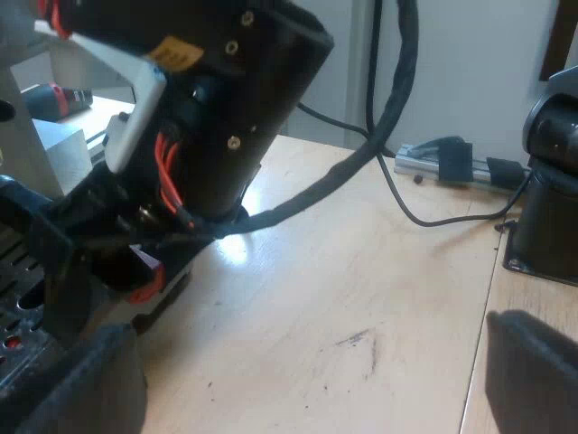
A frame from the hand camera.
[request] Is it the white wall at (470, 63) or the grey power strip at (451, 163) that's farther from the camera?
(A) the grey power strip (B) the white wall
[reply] (B) the white wall
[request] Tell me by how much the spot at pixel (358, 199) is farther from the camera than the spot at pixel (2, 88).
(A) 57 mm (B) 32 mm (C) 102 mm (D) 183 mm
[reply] (D) 183 mm
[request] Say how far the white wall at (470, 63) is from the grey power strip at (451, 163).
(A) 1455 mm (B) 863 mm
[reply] (B) 863 mm
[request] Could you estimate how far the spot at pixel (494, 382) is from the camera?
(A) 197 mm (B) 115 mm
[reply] (B) 115 mm
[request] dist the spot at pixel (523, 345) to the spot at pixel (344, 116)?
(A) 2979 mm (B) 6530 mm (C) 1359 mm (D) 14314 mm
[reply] (C) 1359 mm
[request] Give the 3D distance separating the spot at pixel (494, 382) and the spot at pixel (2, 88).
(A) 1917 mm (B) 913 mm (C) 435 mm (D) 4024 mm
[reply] (C) 435 mm
